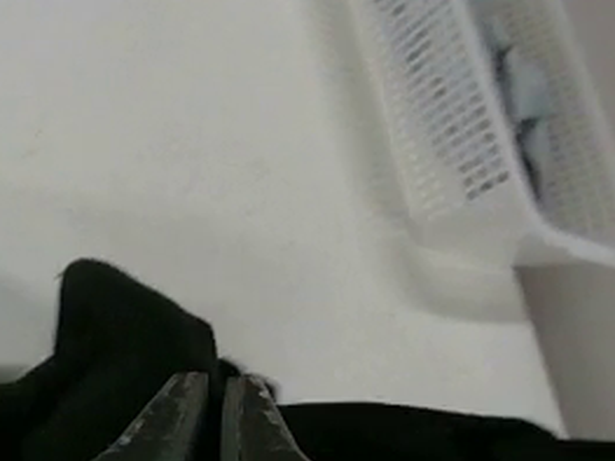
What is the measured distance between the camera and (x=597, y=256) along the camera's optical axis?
2.396 ft

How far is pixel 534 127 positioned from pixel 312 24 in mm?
256

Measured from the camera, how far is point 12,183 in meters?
0.430

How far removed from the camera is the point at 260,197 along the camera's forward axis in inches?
23.02

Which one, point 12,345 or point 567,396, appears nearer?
point 12,345

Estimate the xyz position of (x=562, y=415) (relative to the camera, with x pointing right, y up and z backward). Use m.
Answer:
(0.237, -0.173, -0.859)

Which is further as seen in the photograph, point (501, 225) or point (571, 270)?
point (571, 270)

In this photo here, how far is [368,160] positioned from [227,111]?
15.9 centimetres

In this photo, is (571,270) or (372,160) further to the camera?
(571,270)

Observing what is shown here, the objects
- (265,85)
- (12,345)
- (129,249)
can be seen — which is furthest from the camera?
(265,85)

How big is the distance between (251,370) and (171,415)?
39.9 cm

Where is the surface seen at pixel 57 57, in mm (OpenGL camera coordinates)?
(-135, 93, -489)

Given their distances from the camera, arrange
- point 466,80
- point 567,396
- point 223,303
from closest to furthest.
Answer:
point 223,303 → point 466,80 → point 567,396

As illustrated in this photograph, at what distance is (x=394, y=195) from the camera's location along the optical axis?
2.379 ft

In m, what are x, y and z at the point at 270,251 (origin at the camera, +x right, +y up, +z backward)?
(-0.024, -0.014, -0.572)

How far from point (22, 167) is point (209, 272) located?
0.127 m

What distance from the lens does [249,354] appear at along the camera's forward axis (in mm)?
516

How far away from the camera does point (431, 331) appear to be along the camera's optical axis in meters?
0.690

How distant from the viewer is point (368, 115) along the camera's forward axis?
74.5 cm

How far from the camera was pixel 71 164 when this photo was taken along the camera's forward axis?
46.6cm

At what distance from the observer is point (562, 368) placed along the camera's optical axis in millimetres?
863

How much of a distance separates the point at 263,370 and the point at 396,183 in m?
0.263
